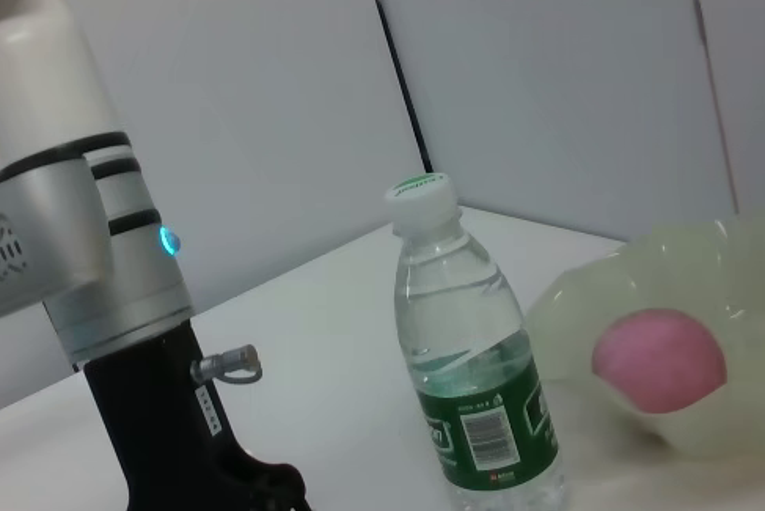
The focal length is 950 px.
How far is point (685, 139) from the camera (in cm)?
64.2
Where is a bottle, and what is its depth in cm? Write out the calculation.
Position in the image: (478, 379)
Edges: (409, 375), (528, 335)
Span in pixels = √((528 - 409)² + (375 - 335)²) = 126 px
Physical span ≈ 5.9 cm
Distance from the camera = focal length · physical span / span in pixels = 950 · 5.9 / 126 = 44.5 cm
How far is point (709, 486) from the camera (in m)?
0.463
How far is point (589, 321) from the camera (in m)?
0.580
